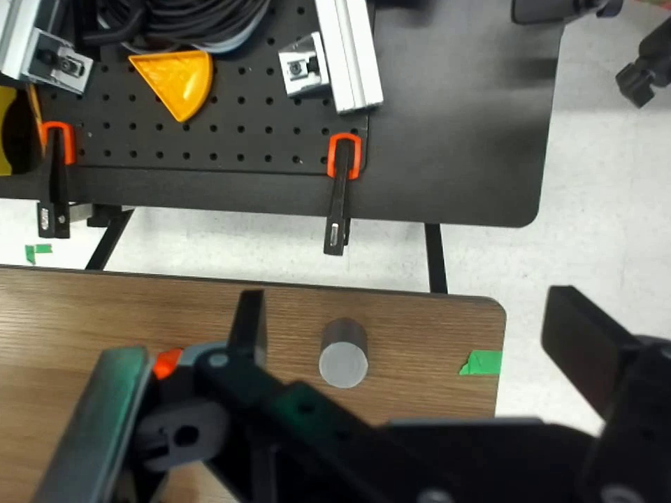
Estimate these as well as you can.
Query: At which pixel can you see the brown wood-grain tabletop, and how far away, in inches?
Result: [42, 308], 20 in
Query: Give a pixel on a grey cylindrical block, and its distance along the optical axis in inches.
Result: [343, 363], 17 in
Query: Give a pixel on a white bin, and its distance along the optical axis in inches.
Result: The camera can't see the white bin from here.
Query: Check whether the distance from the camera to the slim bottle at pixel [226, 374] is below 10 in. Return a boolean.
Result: I don't see any slim bottle in this image.
